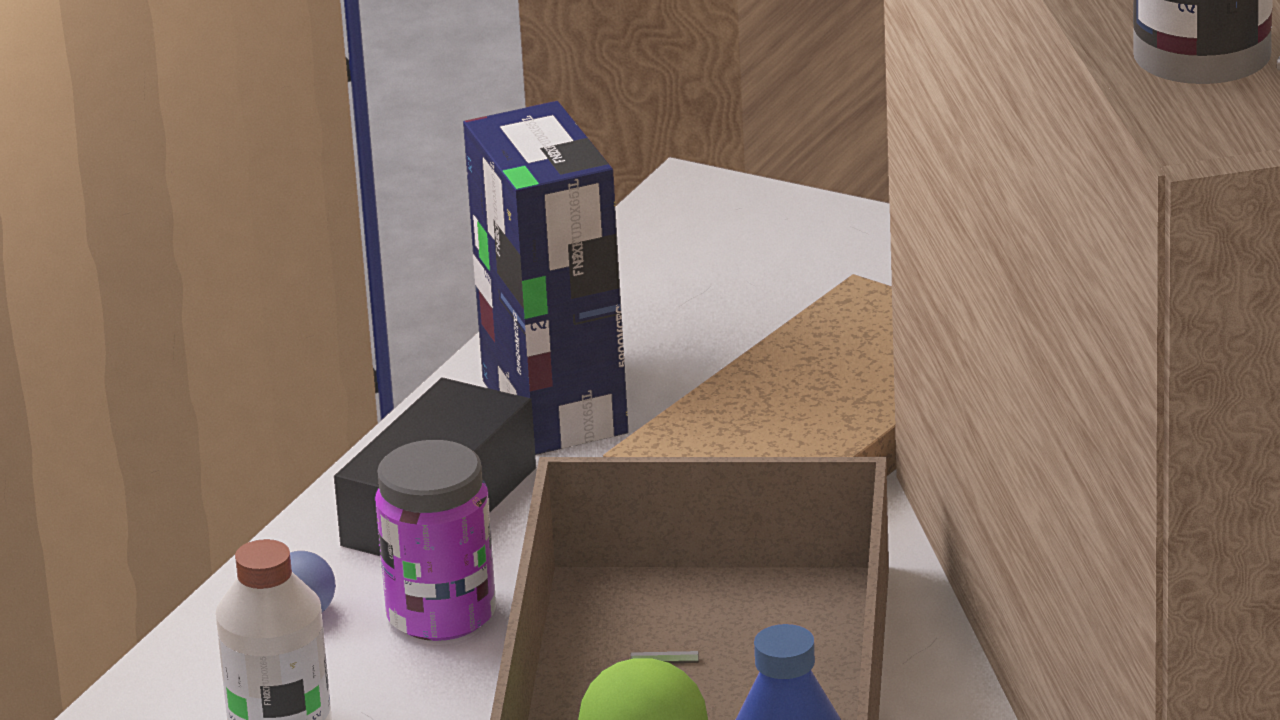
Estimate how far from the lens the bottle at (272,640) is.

8.8 ft

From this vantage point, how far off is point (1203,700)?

7.9 ft

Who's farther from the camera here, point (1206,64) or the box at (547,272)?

The box at (547,272)

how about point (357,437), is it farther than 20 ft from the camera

No

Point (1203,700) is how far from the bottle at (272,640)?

1.8 ft

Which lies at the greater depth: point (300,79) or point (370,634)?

Point (300,79)

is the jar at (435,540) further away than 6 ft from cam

Yes

